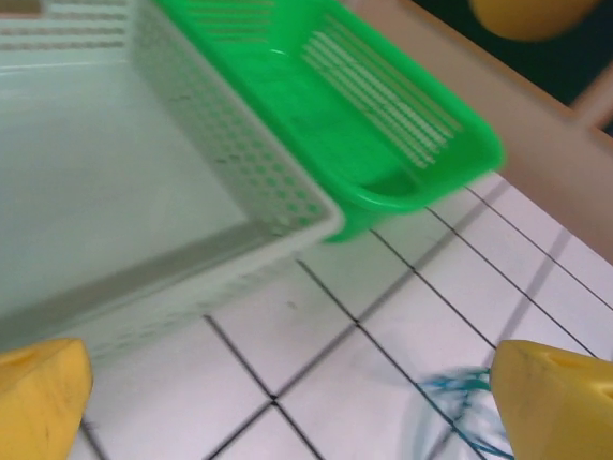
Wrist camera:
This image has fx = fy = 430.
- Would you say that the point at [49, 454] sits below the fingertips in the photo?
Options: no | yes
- yes
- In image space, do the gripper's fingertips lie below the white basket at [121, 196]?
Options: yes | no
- yes
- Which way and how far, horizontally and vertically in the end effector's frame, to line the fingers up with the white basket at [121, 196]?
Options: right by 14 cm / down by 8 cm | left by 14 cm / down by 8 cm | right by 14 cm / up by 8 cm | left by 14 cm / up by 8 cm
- left by 14 cm / down by 8 cm
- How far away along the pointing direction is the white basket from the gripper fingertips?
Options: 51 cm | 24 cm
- 24 cm
